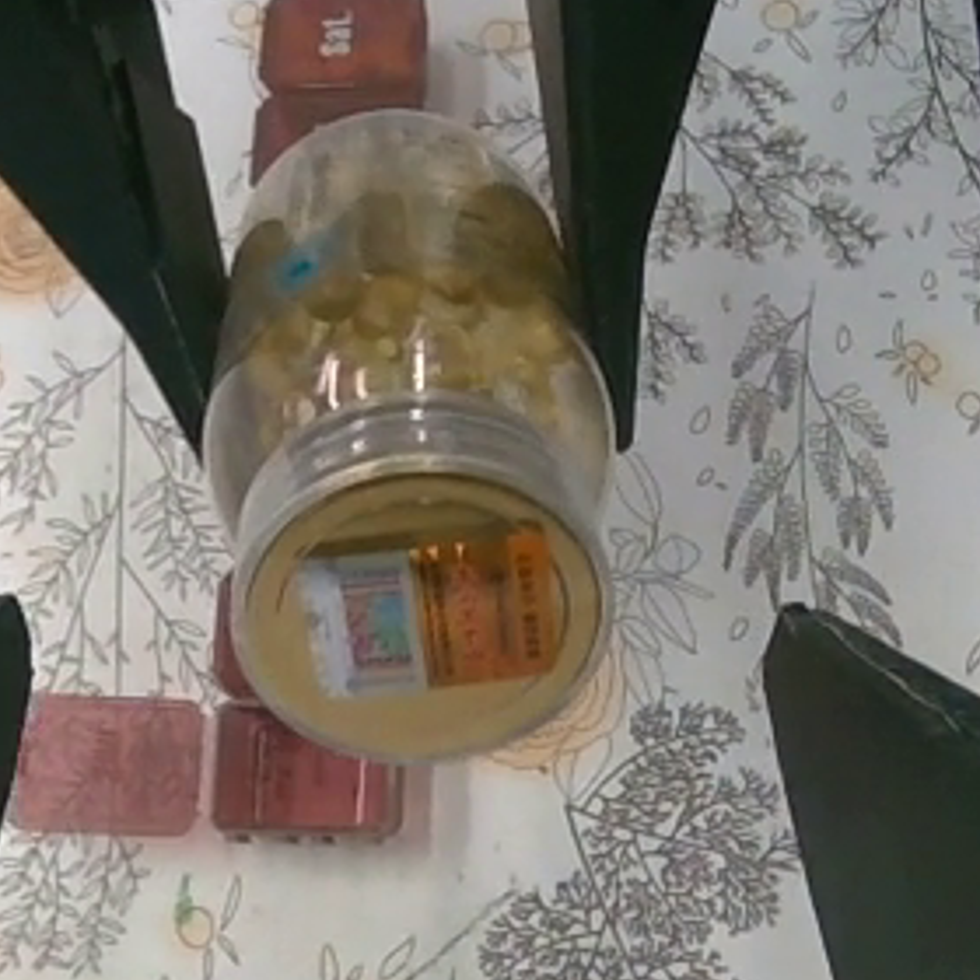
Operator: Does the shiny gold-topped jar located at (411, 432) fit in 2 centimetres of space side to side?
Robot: No.
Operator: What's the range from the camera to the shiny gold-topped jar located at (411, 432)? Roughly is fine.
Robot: About 14 centimetres from the camera.
